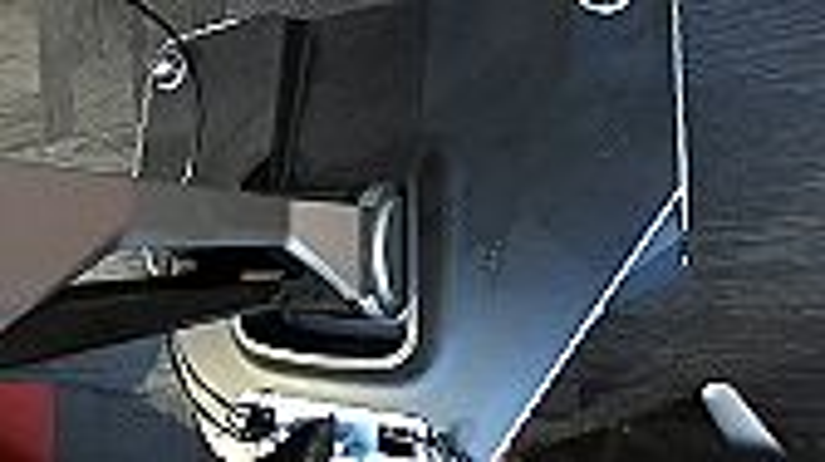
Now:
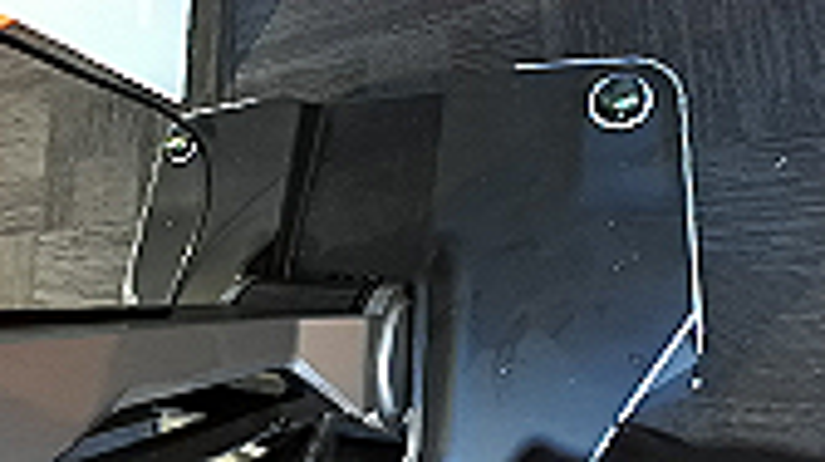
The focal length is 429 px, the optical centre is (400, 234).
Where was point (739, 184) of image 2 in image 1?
[737, 83]
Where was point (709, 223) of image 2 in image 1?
[706, 125]
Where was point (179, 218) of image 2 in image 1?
[174, 144]
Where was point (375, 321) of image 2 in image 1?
[368, 213]
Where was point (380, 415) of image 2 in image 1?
[380, 304]
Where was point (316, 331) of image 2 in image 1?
[309, 212]
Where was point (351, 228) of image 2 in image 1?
[344, 141]
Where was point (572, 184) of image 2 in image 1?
[560, 74]
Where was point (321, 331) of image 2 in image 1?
[314, 213]
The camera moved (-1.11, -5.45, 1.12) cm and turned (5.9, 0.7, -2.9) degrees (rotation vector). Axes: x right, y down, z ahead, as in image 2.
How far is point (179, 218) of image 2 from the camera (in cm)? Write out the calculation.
Match in image 1: (174, 144)
Lens distortion: small
Without the rotation = (174, 144) rotated by (-5.9, -0.7, 2.9) degrees = (175, 178)
Disparity in y = 178 − 218 = -40 px
Pixels from centre = 178 − 234 = -56 px
Depth = (focal length × move down − pixels from centre × move ahead) ÷ disparity = (429 × (-5.45) − (-56) × 1.12) ÷ (-40) = (-2338.05 − (-62.72)) ÷ (-40) = -2275.33 ÷ (-40) = 56.9 cm
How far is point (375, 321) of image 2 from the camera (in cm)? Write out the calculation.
Match in image 1: (368, 213)
Lens distortion: small
Without the rotation = (368, 213) rotated by (-5.9, -0.7, 2.9) degrees = (363, 255)
Disparity in y = 255 − 321 = -66 px
Pixels from centre = 255 − 234 = 21 px
Depth = (focal length × move down − pixels from centre × move ahead) ÷ disparity = (429 × (-5.45) − 21 × 1.12) ÷ (-66) = (-2338.05 − 23.52) ÷ (-66) = -2361.57 ÷ (-66) = 35.8 cm
